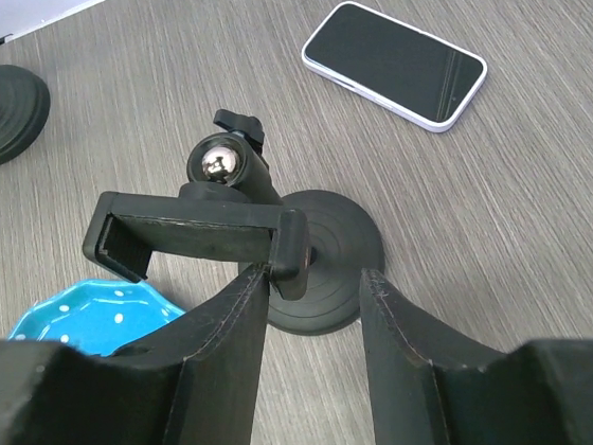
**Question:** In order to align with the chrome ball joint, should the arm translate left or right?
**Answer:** The chrome ball joint is positioned to the gripper's left.

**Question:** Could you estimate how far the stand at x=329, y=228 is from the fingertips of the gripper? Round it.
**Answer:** The stand is located 16 centimeters from the end effector's fingertips.

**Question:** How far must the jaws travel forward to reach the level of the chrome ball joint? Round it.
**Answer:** For the fingertips to be even with the chrome ball joint, the arm must advance 4 centimeters.

